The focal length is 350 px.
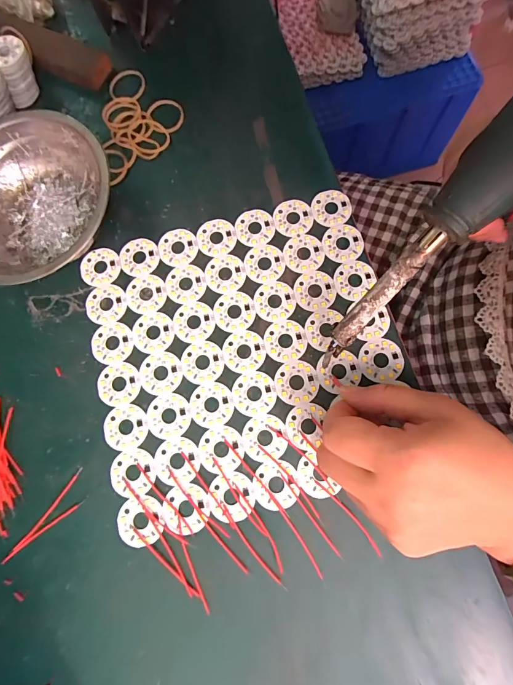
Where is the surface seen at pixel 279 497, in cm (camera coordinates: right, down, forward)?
(1.7, 10.1, 23.2)

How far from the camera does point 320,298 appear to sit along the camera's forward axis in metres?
0.253

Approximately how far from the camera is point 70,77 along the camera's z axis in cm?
29.7

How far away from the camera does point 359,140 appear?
2.960 ft

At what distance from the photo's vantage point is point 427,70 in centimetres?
82.6

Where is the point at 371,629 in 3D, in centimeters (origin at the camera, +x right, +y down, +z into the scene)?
(7.1, 17.3, 21.3)

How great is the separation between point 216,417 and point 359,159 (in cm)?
99.4

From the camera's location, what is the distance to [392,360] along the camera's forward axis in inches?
9.50

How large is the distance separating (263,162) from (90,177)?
0.137 meters

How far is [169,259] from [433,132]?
3.344 ft

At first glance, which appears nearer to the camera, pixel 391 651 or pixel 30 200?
pixel 391 651

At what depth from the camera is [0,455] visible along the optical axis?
0.816ft

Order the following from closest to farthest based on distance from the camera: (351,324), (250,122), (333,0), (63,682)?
(351,324), (63,682), (250,122), (333,0)

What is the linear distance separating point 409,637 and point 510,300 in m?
0.252

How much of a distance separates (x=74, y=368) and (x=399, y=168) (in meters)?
1.133

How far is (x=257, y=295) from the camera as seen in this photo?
258mm

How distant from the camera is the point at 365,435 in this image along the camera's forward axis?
183mm

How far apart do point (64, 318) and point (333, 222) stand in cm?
21.8

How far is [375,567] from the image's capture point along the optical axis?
0.701 feet

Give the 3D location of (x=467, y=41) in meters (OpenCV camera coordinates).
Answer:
(0.503, -0.715, 0.778)

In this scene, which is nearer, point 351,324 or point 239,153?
point 351,324

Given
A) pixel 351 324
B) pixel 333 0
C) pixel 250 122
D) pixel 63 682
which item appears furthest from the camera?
pixel 333 0

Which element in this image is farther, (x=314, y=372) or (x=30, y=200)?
(x=30, y=200)
